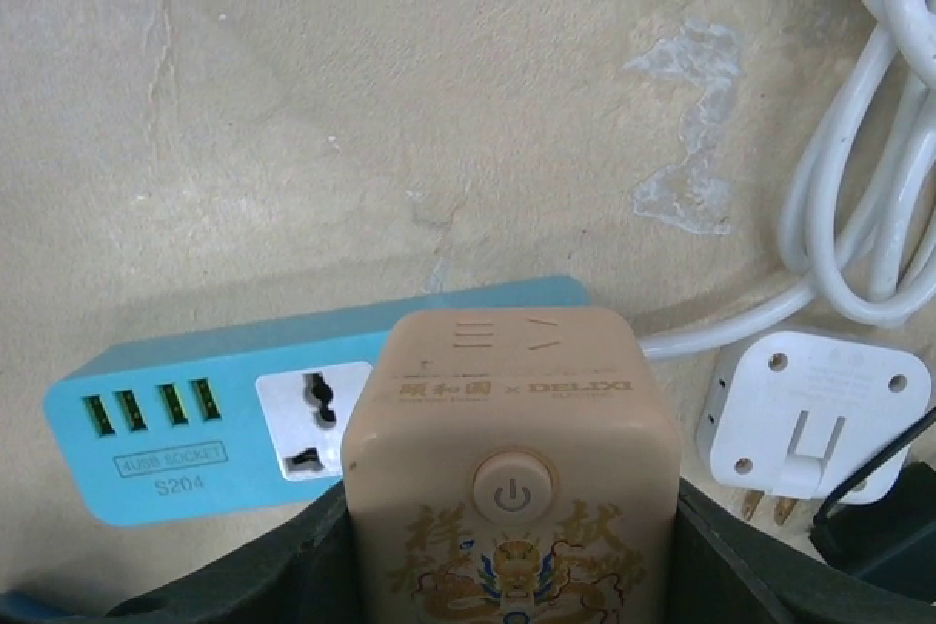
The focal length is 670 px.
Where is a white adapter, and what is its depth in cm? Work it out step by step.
Pixel: (815, 407)
Edge pixels: (707, 398), (895, 434)
Span in pixels = √((895 - 707)² + (434 - 398)²) = 191 px
True span ≈ 6.1 cm
Depth = focal length × true span / span in pixels = 670 × 6.1 / 191 = 21.4 cm
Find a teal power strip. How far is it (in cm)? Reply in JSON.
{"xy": [170, 433], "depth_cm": 18.9}
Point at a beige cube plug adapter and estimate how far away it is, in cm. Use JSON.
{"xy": [511, 487], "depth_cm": 10.8}
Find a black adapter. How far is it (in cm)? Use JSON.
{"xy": [916, 532], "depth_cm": 21.5}
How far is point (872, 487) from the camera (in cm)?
22.0
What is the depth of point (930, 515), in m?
0.21
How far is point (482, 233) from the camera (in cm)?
20.3
